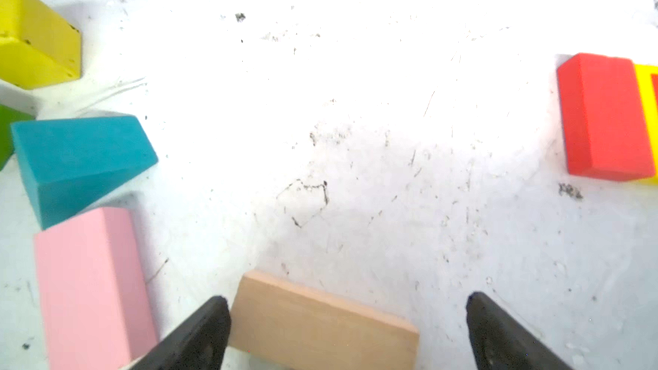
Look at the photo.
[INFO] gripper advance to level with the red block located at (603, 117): 5.7 centimetres
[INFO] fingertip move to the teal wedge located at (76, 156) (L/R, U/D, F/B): left 11.4 centimetres, up 4.1 centimetres, forward 3.7 centimetres
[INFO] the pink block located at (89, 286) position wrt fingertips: left 10.1 centimetres, up 0.1 centimetres, forward 0.8 centimetres
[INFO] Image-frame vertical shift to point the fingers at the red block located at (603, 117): up
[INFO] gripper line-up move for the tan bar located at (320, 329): left 0.9 centimetres, down 1.3 centimetres
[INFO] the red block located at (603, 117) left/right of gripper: right
